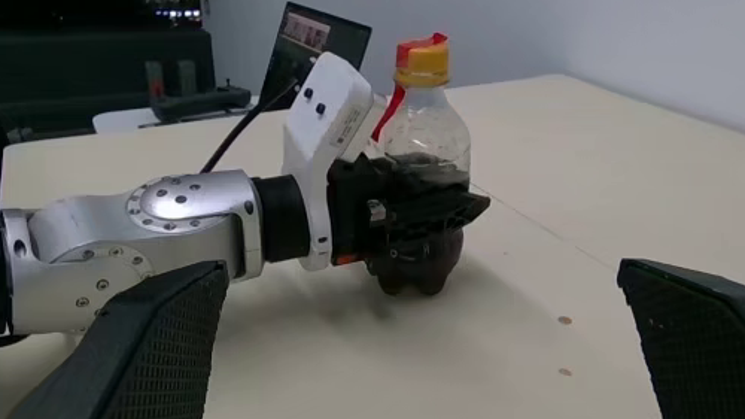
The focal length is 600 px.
> Is the 0.068 metres finger gap too small to fit the yellow cap located at (420, 58)?
No.
> in the picture, is the yellow cap located at (420, 58) down or up relative to the bottle?
Up.
